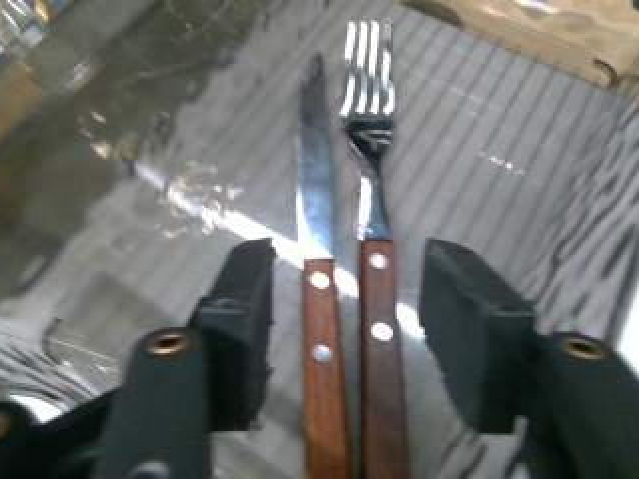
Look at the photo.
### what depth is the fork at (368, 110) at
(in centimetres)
21 cm

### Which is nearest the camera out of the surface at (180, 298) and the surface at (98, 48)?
the surface at (180, 298)

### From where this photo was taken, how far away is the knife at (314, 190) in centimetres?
19 cm

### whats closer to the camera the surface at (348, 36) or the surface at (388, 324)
the surface at (388, 324)

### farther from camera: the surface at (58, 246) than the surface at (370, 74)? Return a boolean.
false

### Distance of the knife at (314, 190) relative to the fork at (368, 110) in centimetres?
5 cm

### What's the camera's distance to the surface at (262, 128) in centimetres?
20 cm

